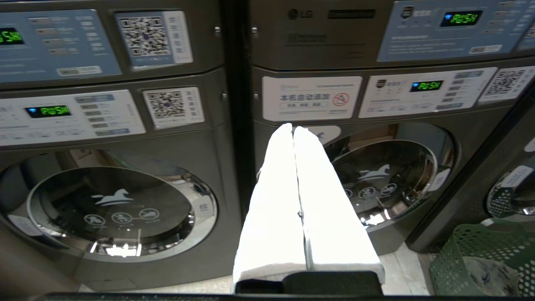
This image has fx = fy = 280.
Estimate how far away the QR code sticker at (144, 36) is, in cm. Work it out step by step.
Real size ~ 6.5 cm
Edge pixels: (124, 37), (167, 35)
Size in pixels = sqrt((167 - 124)**2 + (37 - 35)**2) = 43 px
Depth = focal length * real size / size in pixels = 280 * 6.5 / 43 = 42.3 cm
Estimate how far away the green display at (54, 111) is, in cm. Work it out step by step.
Real size ~ 7.2 cm
Edge pixels: (28, 113), (69, 110)
Size in pixels = sqrt((69 - 28)**2 + (113 - 110)**2) = 41 px
Depth = focal length * real size / size in pixels = 280 * 7.2 / 41 = 49.2 cm
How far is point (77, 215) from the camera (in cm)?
77.2
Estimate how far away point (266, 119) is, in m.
0.60
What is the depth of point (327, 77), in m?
0.53
